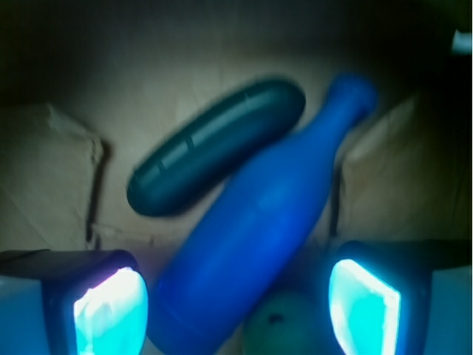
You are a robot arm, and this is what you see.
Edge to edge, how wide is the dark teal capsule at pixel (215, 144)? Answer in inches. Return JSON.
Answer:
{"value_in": 1}
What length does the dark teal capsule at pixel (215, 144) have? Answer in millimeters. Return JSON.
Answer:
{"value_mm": 71}
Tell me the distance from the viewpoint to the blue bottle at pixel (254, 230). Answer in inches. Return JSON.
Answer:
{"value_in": 3}
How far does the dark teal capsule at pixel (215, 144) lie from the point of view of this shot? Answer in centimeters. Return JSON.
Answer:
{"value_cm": 8}
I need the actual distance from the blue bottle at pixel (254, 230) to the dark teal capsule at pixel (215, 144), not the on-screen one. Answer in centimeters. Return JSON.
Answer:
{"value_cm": 3}
